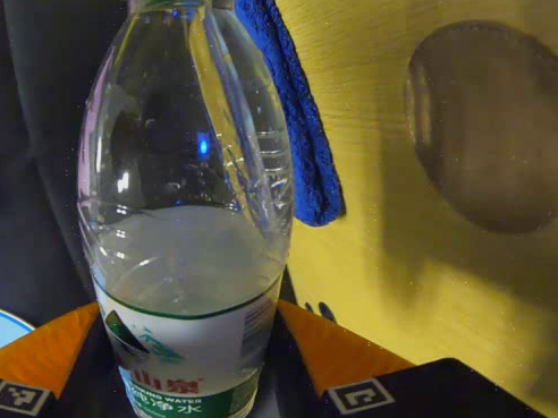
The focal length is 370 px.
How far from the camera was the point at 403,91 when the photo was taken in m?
0.165

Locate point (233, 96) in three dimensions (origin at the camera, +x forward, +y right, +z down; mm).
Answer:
(77, -10, -28)

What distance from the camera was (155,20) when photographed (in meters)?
0.070

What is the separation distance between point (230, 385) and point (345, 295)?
25.5 cm

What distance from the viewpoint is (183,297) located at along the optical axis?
0.087m

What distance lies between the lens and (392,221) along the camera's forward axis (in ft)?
0.752

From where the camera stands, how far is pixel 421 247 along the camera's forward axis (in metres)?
0.209

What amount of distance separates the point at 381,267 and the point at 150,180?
22.7 cm

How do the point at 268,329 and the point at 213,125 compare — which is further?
the point at 268,329

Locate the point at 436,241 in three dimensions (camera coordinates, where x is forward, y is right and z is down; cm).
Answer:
(19.4, 9.0, 2.5)

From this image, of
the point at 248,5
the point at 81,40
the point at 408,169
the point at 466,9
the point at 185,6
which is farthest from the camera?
the point at 81,40

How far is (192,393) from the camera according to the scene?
11.0 centimetres

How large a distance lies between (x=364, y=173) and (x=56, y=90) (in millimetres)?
314

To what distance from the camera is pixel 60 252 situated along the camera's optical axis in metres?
0.345

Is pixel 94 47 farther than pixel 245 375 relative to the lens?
Yes

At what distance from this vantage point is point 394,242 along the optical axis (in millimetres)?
238

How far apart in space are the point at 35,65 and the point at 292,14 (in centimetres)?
27.5
